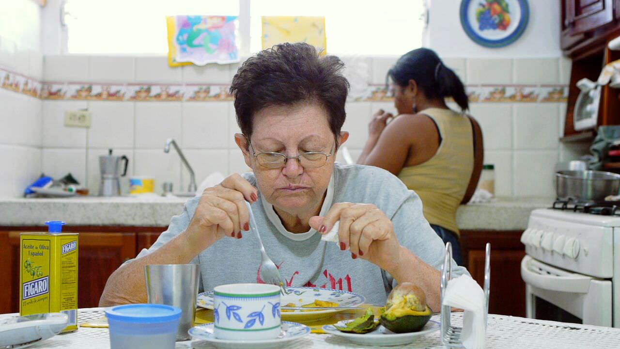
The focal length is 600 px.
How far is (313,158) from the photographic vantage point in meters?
1.24

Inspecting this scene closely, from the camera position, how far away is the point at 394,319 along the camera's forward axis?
0.82 metres

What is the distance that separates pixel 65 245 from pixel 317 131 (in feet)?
1.86

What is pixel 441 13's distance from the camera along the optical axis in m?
3.12

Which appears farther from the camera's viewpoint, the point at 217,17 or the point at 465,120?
the point at 217,17

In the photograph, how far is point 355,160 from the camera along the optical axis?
3105mm

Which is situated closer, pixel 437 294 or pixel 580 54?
pixel 437 294

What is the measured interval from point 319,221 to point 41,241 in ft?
1.46

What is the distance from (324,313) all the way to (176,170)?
229 centimetres

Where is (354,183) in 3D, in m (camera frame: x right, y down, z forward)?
(0.11, 0.02, 1.43)

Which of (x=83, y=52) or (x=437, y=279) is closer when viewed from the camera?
(x=437, y=279)

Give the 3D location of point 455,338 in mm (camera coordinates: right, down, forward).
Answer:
(202, 227, 838)

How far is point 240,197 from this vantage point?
109cm

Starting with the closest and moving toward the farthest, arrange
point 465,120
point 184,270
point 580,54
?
point 184,270 < point 465,120 < point 580,54

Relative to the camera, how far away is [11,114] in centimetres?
277

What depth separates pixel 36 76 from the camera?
3.04 metres

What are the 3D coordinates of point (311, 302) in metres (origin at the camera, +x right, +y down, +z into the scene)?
(0.00, 0.23, 1.08)

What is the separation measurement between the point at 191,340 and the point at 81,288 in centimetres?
173

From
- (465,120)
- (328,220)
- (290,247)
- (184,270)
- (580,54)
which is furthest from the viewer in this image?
(580,54)

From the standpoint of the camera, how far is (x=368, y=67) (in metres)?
3.15

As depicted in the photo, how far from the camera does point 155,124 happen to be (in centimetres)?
312

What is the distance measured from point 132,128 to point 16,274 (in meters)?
1.01

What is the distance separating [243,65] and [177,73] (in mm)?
1903
